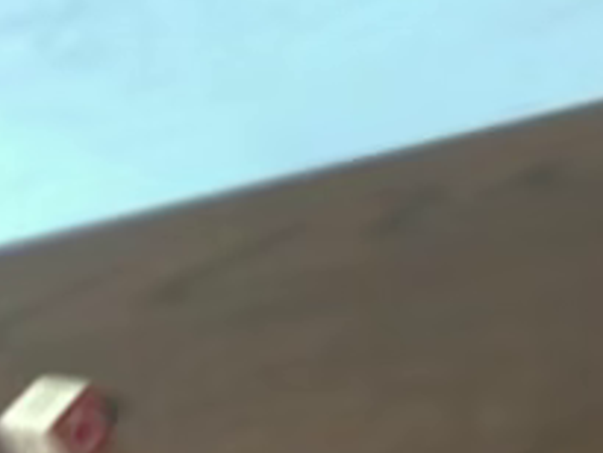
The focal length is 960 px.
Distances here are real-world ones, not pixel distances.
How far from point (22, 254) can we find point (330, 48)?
0.241m

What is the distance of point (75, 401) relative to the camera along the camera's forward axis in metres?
0.464

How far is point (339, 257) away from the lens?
1.812 ft

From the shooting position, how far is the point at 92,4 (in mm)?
594

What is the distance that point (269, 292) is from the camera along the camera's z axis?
0.544 meters

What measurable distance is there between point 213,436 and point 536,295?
17.0cm

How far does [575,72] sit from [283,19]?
0.192 meters

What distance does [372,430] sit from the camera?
429 mm

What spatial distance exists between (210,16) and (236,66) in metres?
0.035

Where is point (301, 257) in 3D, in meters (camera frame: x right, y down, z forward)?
(0.003, 0.018, 0.563)

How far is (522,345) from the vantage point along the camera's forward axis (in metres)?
0.445

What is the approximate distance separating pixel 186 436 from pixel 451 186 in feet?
0.738

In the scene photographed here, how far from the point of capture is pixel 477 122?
0.632 m

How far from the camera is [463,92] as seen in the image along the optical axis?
2.036 ft

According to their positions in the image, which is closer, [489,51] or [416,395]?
[416,395]

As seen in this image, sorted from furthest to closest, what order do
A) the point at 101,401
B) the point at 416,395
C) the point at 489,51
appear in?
the point at 489,51, the point at 101,401, the point at 416,395

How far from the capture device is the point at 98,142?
0.641 meters

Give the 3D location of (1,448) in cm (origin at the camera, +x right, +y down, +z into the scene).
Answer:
(-14.0, 10.7, 49.6)

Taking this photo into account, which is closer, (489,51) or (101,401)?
(101,401)

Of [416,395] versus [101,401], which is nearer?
[416,395]

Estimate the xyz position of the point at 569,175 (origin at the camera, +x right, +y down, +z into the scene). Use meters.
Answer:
(0.162, -0.031, 0.560)

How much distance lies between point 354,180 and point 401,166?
3.2 cm

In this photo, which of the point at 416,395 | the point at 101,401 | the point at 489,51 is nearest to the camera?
the point at 416,395
